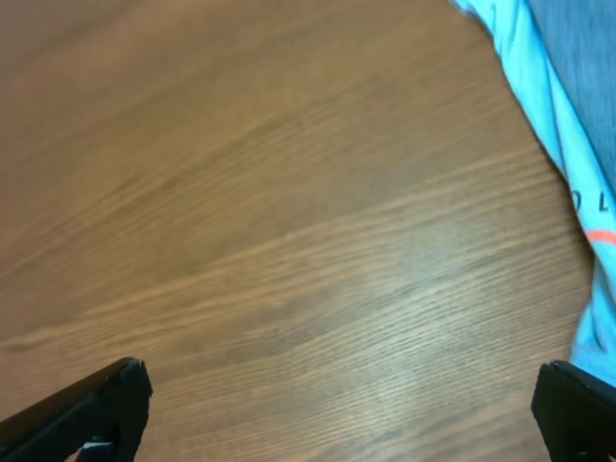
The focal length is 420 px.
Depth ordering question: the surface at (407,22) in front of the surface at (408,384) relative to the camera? no
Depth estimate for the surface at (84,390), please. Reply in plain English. Relative to the camera, the surface at (84,390) sits at a depth of 78 mm.
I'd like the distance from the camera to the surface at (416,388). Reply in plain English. The estimated depth of the surface at (416,388) from the camera is 278 mm.
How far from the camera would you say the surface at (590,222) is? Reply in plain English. The z-distance from the camera to the surface at (590,222) is 235 mm.
